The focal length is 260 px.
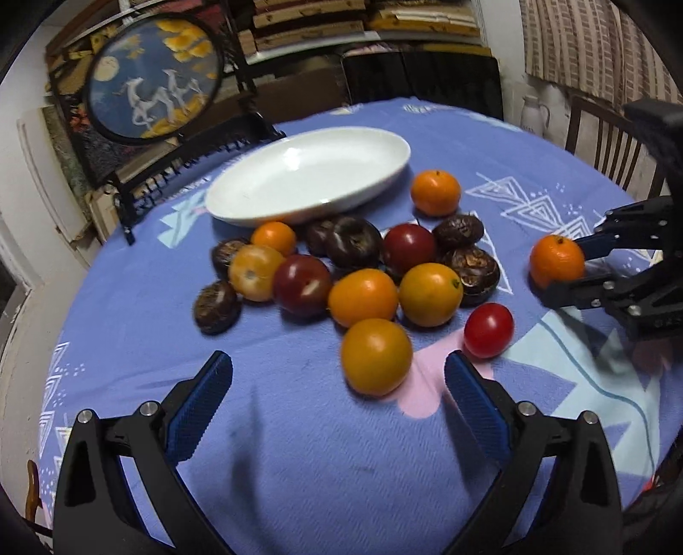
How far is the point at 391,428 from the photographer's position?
112 millimetres

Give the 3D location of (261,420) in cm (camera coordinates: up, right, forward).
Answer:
(-7.8, -4.2, 12.7)

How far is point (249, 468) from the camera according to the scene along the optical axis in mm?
107

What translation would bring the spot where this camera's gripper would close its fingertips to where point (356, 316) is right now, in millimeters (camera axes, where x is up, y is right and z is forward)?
(16, 10, 8)

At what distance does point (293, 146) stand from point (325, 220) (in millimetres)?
232

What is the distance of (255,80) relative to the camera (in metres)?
0.932

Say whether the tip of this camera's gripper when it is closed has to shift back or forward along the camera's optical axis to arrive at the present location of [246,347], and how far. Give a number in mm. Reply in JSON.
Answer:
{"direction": "forward", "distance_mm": 34}

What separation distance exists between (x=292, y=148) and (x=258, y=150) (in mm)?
54

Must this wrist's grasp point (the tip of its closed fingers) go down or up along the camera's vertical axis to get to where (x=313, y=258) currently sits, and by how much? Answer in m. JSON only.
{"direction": "up", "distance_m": 0.049}

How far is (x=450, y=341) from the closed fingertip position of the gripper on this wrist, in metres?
0.065

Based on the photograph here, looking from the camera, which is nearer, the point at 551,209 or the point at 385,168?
the point at 551,209

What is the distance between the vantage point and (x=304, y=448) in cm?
11.2

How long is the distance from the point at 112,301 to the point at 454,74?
7.040 ft

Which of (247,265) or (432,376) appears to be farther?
(247,265)

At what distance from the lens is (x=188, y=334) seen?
0.597 feet

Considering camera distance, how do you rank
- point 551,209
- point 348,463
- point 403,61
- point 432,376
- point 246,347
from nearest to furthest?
point 348,463
point 432,376
point 246,347
point 551,209
point 403,61

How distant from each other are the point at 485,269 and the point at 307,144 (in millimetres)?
339

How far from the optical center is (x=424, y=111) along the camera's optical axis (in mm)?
476

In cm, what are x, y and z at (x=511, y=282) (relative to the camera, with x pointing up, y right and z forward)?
(-0.1, 12.2, 15.5)

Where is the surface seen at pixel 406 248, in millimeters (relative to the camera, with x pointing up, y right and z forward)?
(20, 42, 158)

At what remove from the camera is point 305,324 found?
0.169m

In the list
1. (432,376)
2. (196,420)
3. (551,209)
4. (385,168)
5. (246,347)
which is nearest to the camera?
(196,420)

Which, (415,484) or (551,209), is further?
(551,209)

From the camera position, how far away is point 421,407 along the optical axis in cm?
11.6

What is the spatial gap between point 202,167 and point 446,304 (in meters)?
0.541

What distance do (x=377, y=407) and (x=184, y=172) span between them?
541 mm

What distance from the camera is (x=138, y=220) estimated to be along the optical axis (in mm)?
398
